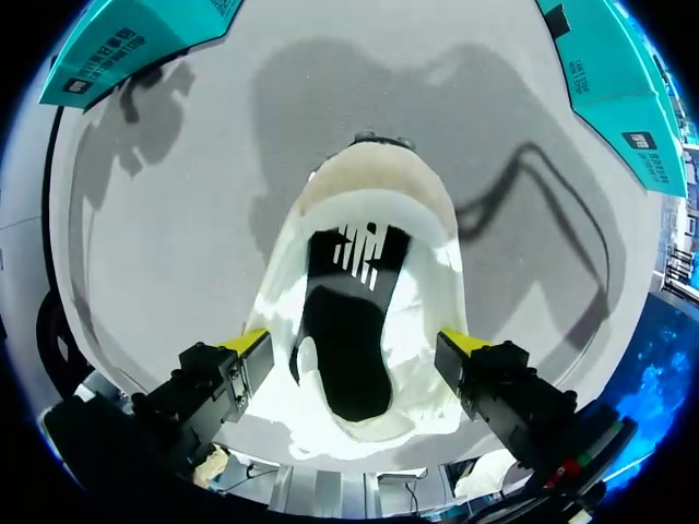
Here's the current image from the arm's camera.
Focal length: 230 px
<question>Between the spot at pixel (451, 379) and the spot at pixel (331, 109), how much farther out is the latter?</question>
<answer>72 mm</answer>
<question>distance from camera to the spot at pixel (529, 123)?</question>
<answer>153 mm</answer>
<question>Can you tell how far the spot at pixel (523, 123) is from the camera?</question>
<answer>153 mm</answer>
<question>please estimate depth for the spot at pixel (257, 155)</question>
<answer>163 mm</answer>
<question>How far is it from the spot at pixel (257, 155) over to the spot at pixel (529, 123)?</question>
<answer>254 mm</answer>
